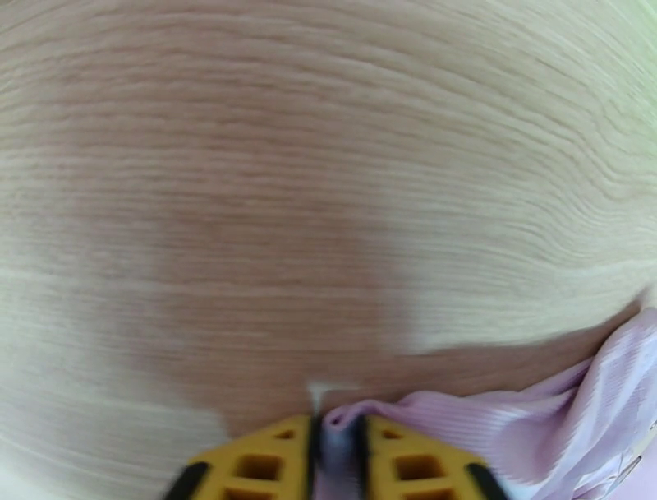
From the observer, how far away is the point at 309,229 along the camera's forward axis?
0.070 meters

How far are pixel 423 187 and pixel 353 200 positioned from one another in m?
0.015

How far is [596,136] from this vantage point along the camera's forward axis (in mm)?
74

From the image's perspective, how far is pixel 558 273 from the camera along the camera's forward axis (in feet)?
0.289

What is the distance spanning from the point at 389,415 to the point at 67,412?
104mm

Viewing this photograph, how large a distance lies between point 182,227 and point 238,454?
5.1 centimetres

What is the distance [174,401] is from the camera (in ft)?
0.263

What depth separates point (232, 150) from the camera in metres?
0.061

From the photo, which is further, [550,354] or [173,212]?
[550,354]

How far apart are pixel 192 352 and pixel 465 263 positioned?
0.227 feet

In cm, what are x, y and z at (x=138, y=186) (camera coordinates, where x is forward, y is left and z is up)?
(6.0, 3.9, 1.4)

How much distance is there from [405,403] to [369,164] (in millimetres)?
65

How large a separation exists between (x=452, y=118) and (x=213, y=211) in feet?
0.175

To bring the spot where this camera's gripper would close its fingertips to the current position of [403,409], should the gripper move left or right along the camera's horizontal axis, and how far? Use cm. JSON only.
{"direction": "right", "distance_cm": 1.7}

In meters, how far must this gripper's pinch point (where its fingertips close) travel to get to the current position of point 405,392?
0.020

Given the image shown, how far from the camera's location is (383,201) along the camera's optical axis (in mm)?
71

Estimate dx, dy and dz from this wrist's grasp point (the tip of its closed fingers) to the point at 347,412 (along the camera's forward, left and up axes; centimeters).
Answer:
(-0.2, -0.1, 0.6)

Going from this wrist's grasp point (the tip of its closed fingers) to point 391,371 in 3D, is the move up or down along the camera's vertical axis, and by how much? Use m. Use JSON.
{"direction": "up", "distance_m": 0.018}

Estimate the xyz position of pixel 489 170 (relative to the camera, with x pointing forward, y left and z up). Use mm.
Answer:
(72, -36, 20)

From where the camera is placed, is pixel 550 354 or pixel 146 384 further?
pixel 550 354

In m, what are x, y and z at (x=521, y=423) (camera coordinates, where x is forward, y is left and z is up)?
(0.089, -0.061, -0.055)

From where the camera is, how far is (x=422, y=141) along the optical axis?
67 millimetres

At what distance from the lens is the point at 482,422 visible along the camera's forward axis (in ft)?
0.276

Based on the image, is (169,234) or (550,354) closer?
(169,234)

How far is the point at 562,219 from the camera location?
8.2cm
